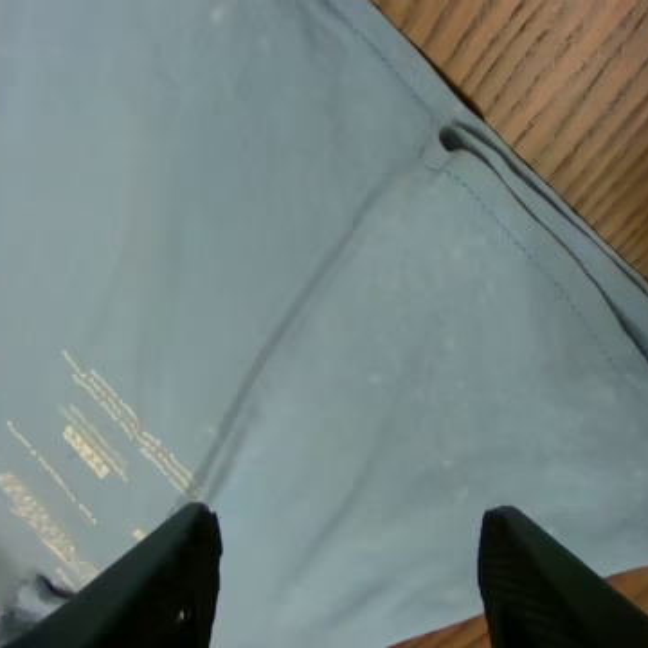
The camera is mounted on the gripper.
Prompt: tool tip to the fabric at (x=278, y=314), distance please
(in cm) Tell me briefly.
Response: Something like 15.7 cm.

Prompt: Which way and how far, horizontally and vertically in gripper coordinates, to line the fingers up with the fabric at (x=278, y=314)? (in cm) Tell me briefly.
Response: Go 3.0 cm left and 2.7 cm down.

